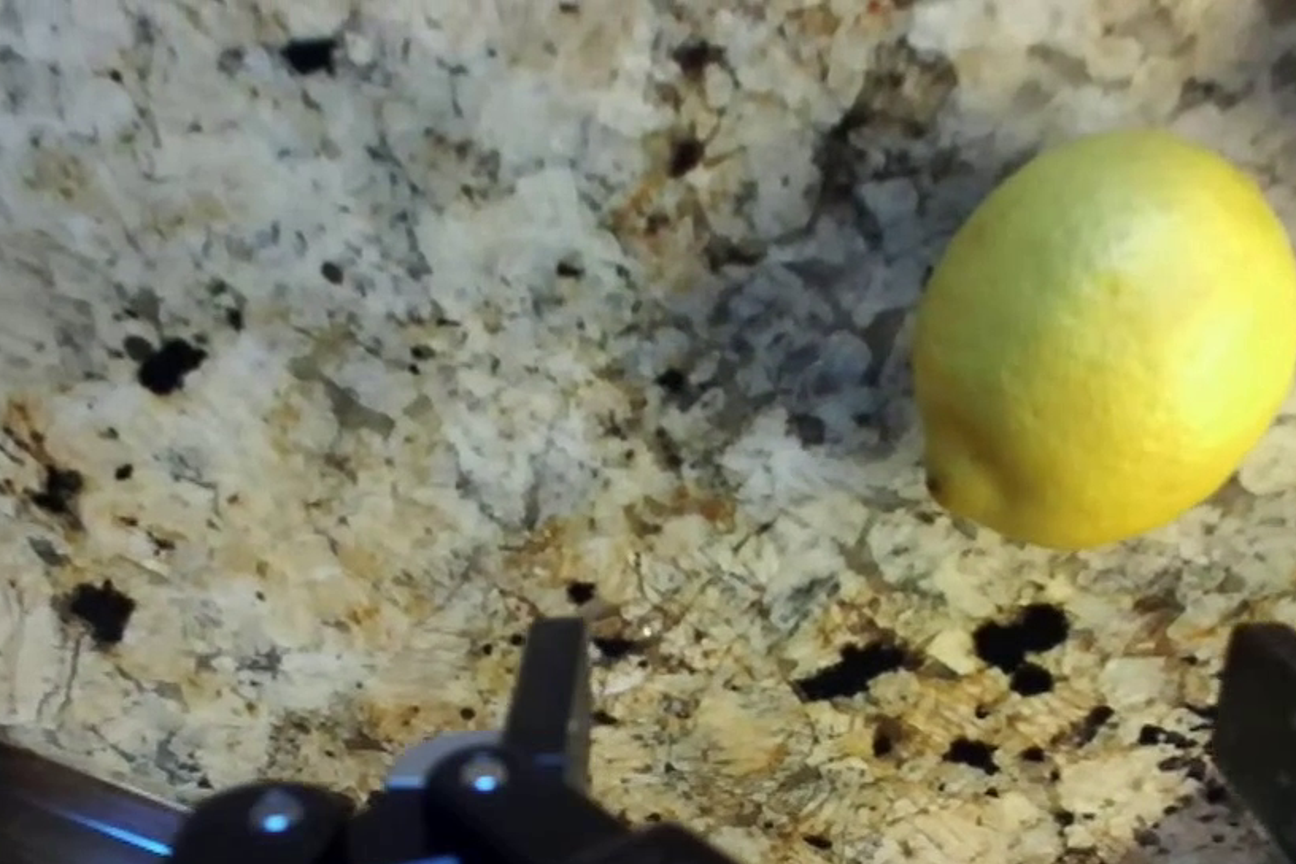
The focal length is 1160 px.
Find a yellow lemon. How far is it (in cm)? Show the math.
Location: (1110, 313)
Opposite edges: (1079, 140), (1136, 532)
Size in the image = sqrt((1136 - 1079)^2 + (532 - 140)^2) = 396 px
True size ≈ 6.2 cm
Depth = focal length * true size / size in the image = 1160 * 6.2 / 396 = 18.2 cm
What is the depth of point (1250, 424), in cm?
18.2
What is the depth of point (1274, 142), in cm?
20.9
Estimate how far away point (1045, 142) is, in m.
0.21
